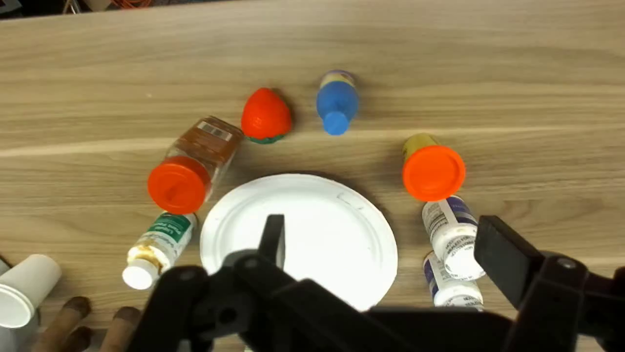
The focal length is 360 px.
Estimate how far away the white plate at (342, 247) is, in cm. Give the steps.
Real size ≈ 20.8 cm
Edge pixels: (210, 211), (397, 257)
Size in the image = √((397 - 210)² + (257 - 211)²) = 193 px
Distance from the camera = focal length × real size / size in the image = 360 × 20.8 / 193 = 38.8 cm
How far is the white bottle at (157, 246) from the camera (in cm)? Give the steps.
Real size ≈ 4.0 cm
Edge pixels: (143, 234), (175, 261)
Size in the image = √((175 - 143)² + (261 - 234)²) = 42 px
Distance from the camera = focal length × real size / size in the image = 360 × 4.0 / 42 = 34.3 cm
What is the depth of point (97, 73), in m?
0.339
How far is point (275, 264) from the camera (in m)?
0.126
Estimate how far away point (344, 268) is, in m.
0.421
